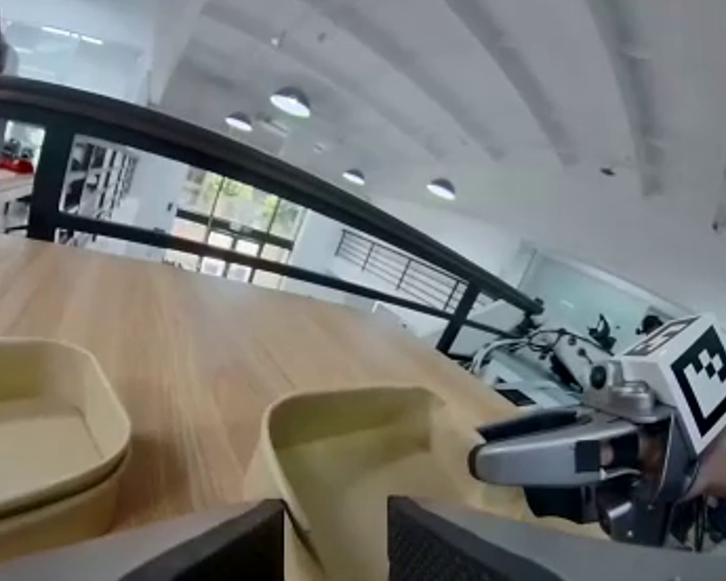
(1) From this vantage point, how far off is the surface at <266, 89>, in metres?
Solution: The depth is 5.558m.
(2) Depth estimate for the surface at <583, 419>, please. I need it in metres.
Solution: 0.185m from the camera.
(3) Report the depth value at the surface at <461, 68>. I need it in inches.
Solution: Roughly 153.9in from the viewpoint.
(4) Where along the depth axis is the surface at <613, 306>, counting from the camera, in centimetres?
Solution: 460.8cm, roughly.
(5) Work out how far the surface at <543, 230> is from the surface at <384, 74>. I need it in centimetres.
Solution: About 360.9cm.
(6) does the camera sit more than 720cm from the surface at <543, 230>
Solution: No.
